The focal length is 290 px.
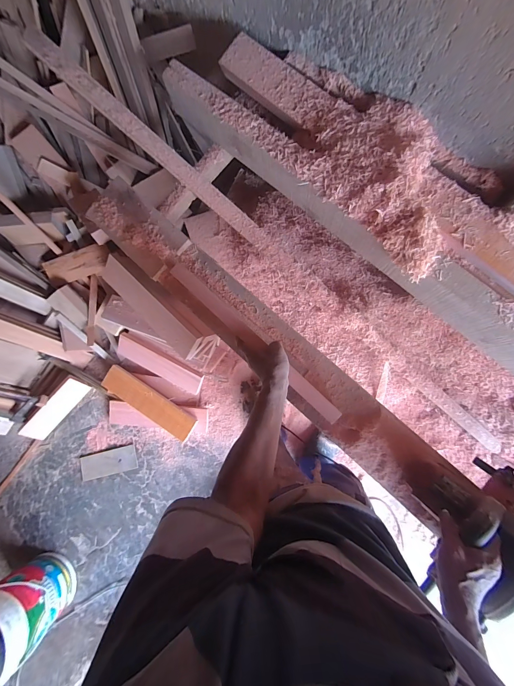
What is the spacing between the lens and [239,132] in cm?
76.5

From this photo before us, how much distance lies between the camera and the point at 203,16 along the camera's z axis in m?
0.889

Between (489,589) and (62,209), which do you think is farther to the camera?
(62,209)

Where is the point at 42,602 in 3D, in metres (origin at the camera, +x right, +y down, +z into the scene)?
(-0.841, 1.018, 1.150)

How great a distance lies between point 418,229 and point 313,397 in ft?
1.420

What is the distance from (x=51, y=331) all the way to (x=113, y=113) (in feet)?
3.094

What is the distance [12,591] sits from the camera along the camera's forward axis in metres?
1.105

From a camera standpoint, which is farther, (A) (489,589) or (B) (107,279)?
(B) (107,279)

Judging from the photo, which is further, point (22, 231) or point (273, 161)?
point (22, 231)

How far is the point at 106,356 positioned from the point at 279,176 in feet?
3.722

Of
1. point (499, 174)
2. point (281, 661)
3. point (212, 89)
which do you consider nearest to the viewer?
point (281, 661)

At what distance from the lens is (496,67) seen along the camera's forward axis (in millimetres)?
531

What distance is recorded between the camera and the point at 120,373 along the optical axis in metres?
1.328

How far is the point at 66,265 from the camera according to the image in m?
1.292

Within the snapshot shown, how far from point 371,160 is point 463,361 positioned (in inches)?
34.38

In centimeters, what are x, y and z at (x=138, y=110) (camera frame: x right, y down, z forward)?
(-42.7, -84.0, 105.6)

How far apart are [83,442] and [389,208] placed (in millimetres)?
1568

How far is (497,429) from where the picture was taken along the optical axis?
1222 mm

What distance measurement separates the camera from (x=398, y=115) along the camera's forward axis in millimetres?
696

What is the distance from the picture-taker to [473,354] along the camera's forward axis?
3.708 ft

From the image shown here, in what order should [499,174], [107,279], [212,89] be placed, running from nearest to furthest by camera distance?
[499,174] → [212,89] → [107,279]

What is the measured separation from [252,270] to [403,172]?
0.703m

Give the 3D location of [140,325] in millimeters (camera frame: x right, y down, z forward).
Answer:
(-473, -72, 1188)
